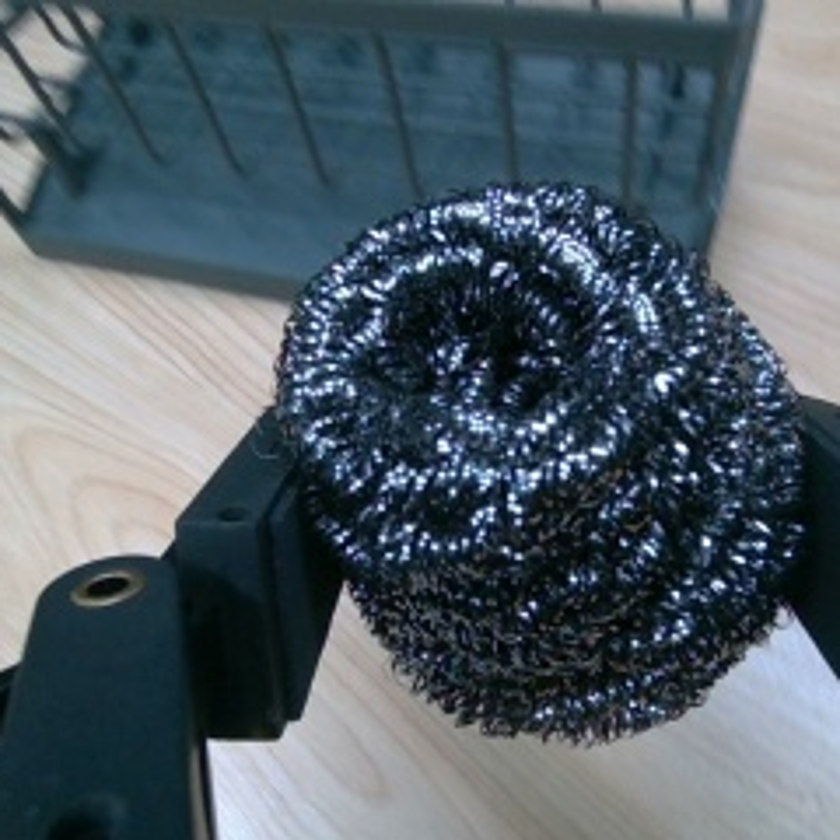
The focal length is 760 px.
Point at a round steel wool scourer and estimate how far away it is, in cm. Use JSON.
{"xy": [603, 414], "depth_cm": 7.1}
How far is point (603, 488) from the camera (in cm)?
6.9
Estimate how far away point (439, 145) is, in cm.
24.3
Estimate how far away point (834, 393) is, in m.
0.208
